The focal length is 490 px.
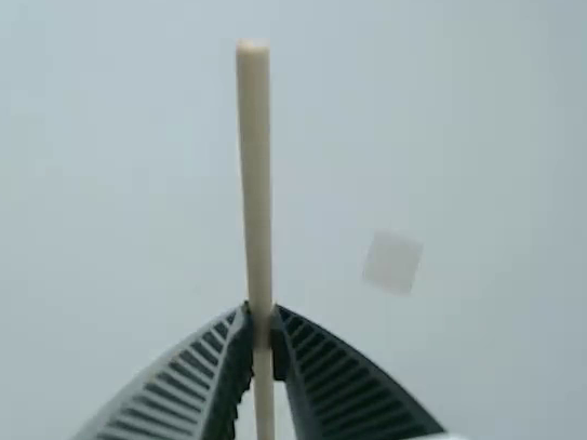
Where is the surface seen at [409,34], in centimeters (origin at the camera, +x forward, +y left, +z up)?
(39.7, -9.3, 14.9)

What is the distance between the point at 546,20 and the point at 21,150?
429mm

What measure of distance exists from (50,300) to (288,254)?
18.3cm

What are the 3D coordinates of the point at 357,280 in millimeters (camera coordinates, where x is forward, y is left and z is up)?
(399, -52, -50)

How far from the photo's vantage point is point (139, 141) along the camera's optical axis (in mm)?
373

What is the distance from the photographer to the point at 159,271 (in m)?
0.377

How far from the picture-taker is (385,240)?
0.397m

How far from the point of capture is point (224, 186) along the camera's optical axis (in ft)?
1.241

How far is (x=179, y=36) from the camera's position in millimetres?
375

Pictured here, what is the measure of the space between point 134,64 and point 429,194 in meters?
0.252

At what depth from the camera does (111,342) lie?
1.236 ft

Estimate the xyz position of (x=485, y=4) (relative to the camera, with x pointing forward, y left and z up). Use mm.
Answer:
(400, -156, 174)

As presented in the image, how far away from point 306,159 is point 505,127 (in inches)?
6.63

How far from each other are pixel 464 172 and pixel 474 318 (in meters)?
0.122

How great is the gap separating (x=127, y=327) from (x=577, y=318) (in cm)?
37.7

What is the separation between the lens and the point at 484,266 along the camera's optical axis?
0.412 metres

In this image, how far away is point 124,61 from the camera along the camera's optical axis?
372 millimetres

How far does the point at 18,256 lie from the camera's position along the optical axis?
372 millimetres
